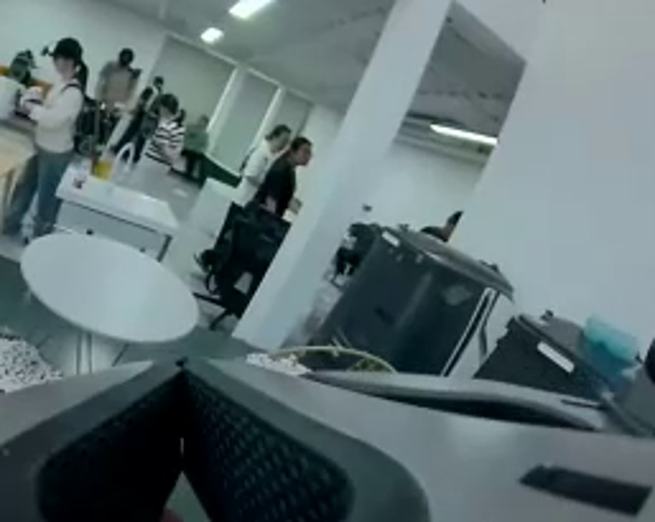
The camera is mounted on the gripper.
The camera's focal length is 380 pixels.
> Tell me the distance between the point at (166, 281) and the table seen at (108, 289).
In the real scene, the point at (166, 281) and the table seen at (108, 289) are separated by 22.4 cm, point to point.
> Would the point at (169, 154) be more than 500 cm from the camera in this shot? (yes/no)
no
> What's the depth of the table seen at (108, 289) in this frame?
The camera sees the table seen at (108, 289) at a depth of 85.9 cm.
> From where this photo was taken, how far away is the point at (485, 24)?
The camera is separated from the point at (485, 24) by 213.7 cm.
